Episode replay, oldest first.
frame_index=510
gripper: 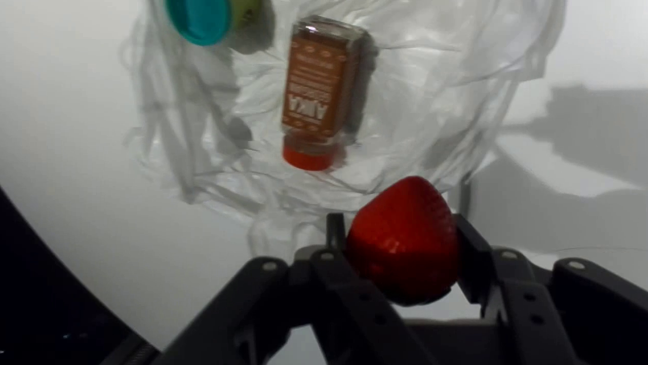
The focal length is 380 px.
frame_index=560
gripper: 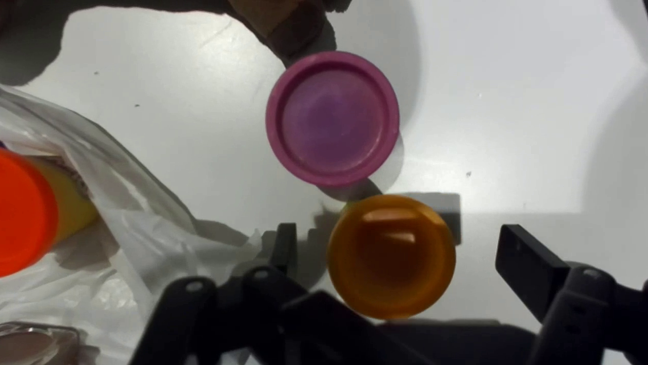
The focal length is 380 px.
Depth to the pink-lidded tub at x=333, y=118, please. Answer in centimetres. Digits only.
14.6
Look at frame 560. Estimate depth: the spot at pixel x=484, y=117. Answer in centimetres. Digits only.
19.7
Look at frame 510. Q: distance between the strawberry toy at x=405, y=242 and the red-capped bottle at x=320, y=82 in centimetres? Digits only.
16.1
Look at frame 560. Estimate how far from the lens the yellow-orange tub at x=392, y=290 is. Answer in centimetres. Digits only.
15.3
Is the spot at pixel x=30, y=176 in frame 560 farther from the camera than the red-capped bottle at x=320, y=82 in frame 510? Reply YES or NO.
NO
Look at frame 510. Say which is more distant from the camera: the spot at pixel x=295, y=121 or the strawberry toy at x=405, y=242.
spot at pixel x=295, y=121
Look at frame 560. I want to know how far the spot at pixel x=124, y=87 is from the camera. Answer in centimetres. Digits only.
19.4
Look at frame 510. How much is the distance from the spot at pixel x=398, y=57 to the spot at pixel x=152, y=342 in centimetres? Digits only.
62.1
